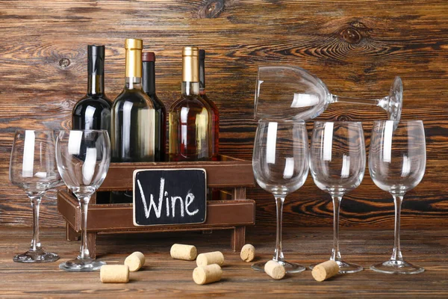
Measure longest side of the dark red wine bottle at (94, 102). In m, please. 0.277 meters
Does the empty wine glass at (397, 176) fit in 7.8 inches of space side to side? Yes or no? yes
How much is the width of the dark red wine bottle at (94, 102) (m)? 0.061 meters
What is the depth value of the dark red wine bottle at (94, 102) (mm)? 1648 millimeters
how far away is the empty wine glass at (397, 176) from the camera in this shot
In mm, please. 1456 millimeters
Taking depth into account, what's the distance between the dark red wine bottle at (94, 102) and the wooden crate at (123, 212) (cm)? 23.4 centimeters
